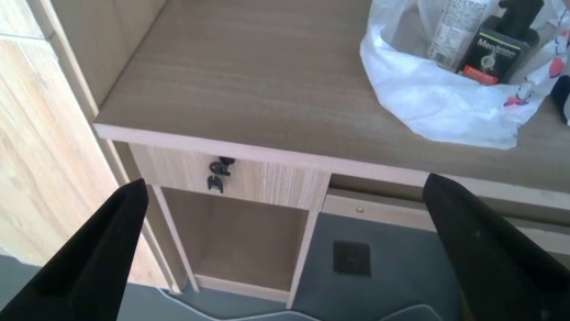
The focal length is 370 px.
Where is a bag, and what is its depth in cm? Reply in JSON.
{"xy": [454, 110], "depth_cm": 41.7}
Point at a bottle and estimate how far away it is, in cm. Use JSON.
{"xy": [505, 39], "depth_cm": 42.6}
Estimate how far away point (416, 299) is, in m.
1.087
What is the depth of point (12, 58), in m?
0.418
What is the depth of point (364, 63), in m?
0.479
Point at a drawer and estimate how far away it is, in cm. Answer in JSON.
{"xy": [261, 181], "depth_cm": 53.7}
